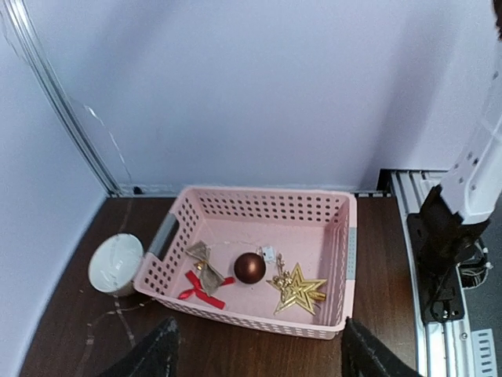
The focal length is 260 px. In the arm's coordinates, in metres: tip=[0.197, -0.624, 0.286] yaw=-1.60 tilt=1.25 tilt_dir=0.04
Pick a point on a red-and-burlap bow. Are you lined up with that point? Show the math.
Red-and-burlap bow: pixel (216, 302)
Going straight down, the gripper lands: below the picture
Offset right in the picture ≈ -0.121 m
Offset up in the picture ≈ 0.136 m
Picture right, in the arm's axes = (cos(yaw), sin(yaw)) = (cos(-1.60), sin(-1.60)) = (-0.029, -1.000)
Picture up, in the arm's axes = (-sin(yaw), cos(yaw)) = (1.000, -0.029)
Move = offset right × picture right + offset up × picture up = -0.121 × (-0.029, -1.000) + 0.136 × (1.000, -0.029) = (0.140, 0.117) m
New position = tip + move = (0.197, -0.624) + (0.140, 0.117) = (0.337, -0.507) m
Distance to move = √(0.140² + 0.117²) = 0.182 m
Lined up (within 0.02 m)? 0.182 ≥ 0.02, so no
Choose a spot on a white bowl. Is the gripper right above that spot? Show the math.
White bowl: pixel (115, 262)
Going straight down, the gripper lands: below the picture
Offset right in the picture ≈ -0.323 m
Offset up in the picture ≈ 0.199 m
Picture right, in the arm's axes = (cos(yaw), sin(yaw)) = (cos(-1.60), sin(-1.60)) = (-0.029, -1.000)
Picture up, in the arm's axes = (-sin(yaw), cos(yaw)) = (1.000, -0.029)
Move = offset right × picture right + offset up × picture up = -0.323 × (-0.029, -1.000) + 0.199 × (1.000, -0.029) = (0.208, 0.317) m
New position = tip + move = (0.197, -0.624) + (0.208, 0.317) = (0.405, -0.307) m
Distance to move = √(0.208² + 0.317²) = 0.379 m
Lined up (within 0.02 m)? 0.379 ≥ 0.02, so no
